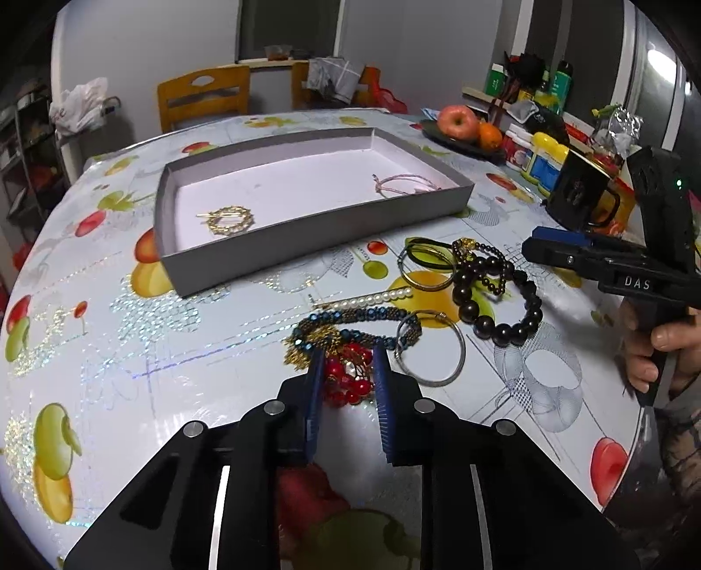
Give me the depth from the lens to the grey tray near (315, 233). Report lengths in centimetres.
Estimated at 18.4 cm.
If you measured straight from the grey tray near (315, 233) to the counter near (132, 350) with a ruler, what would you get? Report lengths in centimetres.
Roughly 15.0 cm in a straight line.
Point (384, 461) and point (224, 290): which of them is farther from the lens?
point (224, 290)
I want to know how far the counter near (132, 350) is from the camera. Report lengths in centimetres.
Approximately 12.5 cm.
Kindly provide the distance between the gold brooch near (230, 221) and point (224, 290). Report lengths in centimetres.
Just about 7.7 cm.
